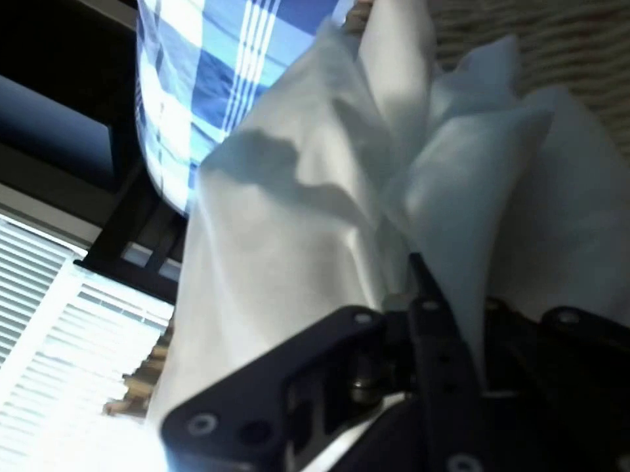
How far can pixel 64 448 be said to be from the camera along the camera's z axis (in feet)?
4.009

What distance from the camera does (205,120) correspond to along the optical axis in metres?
0.888

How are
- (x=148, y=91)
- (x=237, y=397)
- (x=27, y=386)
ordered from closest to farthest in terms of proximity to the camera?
(x=237, y=397) → (x=148, y=91) → (x=27, y=386)

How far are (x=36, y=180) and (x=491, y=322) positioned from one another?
1505mm

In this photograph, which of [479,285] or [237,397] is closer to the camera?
[237,397]

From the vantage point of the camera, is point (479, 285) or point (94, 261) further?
point (94, 261)

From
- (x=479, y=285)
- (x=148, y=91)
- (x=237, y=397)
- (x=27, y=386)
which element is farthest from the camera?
(x=27, y=386)

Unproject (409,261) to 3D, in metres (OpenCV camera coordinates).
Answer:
(0.031, 0.009, 0.157)

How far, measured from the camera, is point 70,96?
43.38 inches

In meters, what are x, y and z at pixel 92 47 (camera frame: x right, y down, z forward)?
(-0.547, -0.466, 1.223)

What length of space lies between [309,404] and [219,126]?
83.5cm

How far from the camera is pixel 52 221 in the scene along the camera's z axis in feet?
4.430

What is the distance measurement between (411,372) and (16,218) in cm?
147.2

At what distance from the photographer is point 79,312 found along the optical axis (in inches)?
51.79

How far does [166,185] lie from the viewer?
1254 mm

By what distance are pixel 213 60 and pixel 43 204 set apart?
867mm

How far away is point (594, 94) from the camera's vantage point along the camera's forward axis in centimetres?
26.1

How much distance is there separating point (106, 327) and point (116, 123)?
554 mm

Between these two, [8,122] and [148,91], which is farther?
[8,122]

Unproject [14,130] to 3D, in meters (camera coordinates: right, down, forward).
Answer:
(-0.763, -0.269, 1.274)

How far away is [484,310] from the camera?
0.124 m

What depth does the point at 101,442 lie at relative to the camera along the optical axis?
125.3 centimetres

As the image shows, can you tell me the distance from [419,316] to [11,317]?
4.585 feet
